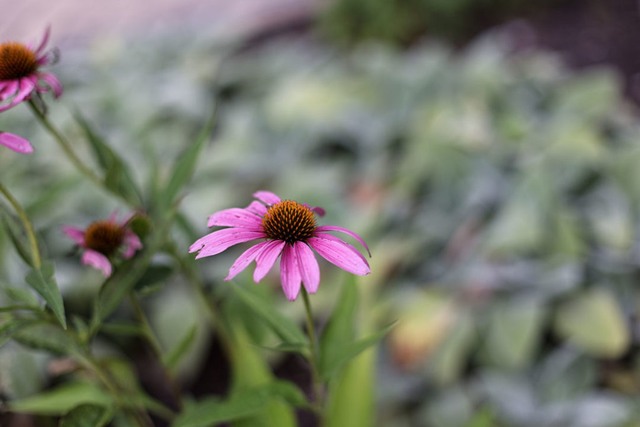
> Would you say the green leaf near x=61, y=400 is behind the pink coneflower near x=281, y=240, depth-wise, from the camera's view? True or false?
true
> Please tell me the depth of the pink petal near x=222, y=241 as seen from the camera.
roughly 0.365 metres
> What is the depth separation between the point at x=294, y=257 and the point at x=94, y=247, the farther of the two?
roughly 0.065 metres
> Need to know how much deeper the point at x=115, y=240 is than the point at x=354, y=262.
roughly 0.080 metres
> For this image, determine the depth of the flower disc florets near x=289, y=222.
roughly 0.379 metres
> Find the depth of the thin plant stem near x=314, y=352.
roughly 0.406 metres
